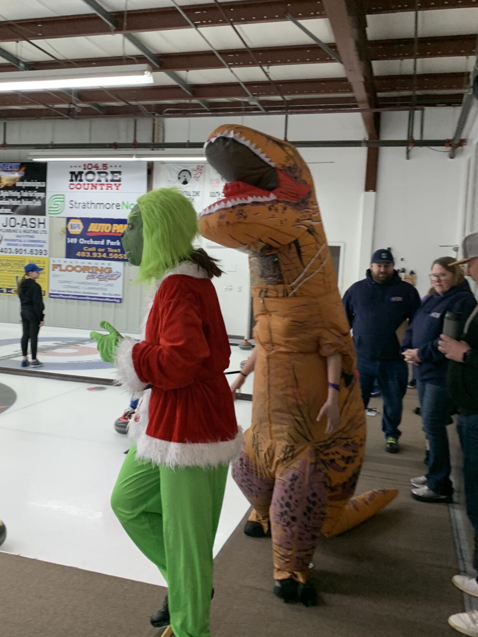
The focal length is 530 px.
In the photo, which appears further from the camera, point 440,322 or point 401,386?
point 401,386

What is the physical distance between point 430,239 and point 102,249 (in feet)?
21.0

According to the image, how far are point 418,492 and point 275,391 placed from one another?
61.8 inches

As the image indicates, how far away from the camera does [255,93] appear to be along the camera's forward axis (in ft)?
27.8

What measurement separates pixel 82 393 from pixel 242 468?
4002mm

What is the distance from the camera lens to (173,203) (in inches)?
66.6

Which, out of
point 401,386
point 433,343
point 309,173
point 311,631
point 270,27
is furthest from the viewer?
point 270,27

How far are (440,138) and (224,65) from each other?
12.4 feet

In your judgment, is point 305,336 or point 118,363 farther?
point 305,336

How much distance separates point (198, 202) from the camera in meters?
10.3

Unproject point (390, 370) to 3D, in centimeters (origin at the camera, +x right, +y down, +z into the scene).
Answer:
(114, 39, 402)

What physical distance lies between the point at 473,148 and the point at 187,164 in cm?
512

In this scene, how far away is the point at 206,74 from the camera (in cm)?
816

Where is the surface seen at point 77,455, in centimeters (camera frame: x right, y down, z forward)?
(-121, 103, 403)

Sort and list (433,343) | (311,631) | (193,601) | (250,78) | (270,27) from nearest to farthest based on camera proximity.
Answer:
1. (193,601)
2. (311,631)
3. (433,343)
4. (270,27)
5. (250,78)

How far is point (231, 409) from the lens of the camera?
1.75m

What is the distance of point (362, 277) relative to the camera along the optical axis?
9.16m

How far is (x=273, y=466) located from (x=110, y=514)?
51.7 inches

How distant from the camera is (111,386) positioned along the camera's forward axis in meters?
6.30

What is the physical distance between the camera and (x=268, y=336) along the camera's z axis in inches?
89.0

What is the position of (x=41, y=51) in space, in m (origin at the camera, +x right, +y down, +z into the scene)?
(-2.86, -3.86, 7.73)

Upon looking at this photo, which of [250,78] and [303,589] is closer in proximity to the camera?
[303,589]

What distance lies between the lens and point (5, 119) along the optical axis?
1100 cm
